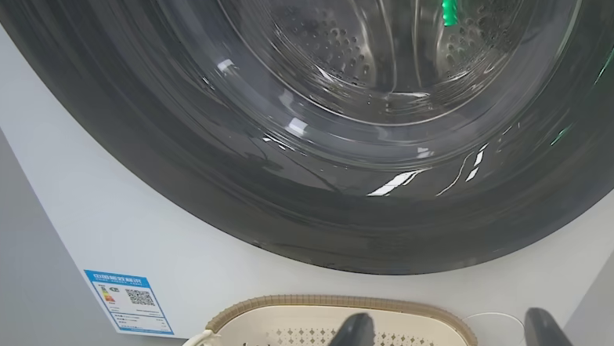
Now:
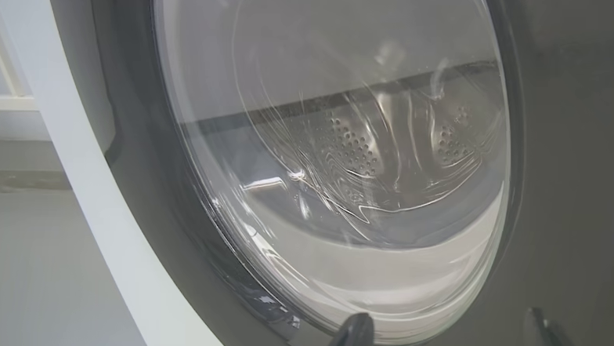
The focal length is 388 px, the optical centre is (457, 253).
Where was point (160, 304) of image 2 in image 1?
[83, 210]
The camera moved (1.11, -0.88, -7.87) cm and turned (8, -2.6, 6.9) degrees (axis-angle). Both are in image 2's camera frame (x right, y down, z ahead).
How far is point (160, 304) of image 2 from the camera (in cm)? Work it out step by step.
Same point in image 1: (83, 210)
Lens distortion: too large to triangulate
Depth ≈ 44.8 cm
